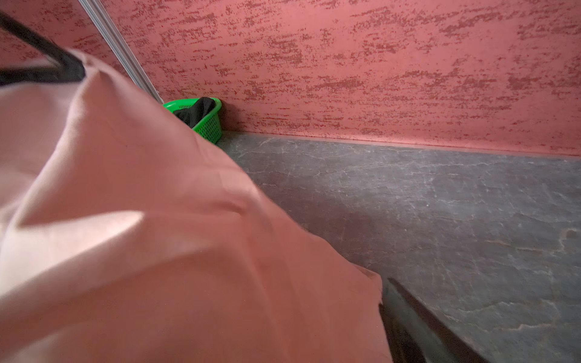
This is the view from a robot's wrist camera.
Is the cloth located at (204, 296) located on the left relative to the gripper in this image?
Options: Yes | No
Yes

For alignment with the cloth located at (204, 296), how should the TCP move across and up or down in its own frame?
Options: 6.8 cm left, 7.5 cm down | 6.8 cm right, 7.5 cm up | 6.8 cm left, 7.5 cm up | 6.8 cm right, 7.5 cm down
6.8 cm left, 7.5 cm down

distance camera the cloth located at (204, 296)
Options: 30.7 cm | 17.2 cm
17.2 cm

